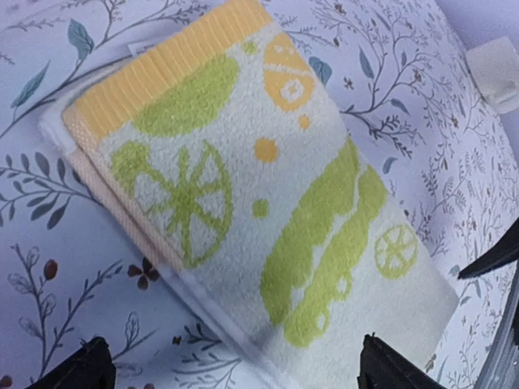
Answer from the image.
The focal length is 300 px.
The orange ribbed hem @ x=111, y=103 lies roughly 0.102 metres from the fingertips.
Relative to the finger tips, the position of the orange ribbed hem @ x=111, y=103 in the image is higher.
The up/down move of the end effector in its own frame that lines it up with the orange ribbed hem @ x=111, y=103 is 0.078 metres up.
